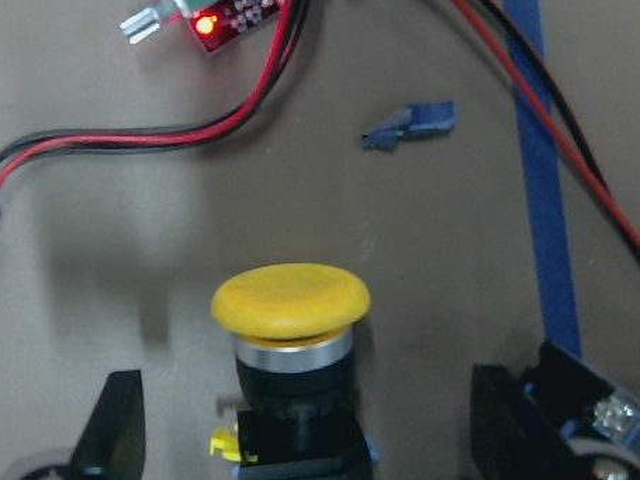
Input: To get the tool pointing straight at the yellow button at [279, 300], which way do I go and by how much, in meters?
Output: 0.006 left / 0.025 up
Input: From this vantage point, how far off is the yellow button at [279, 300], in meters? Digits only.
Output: 0.152
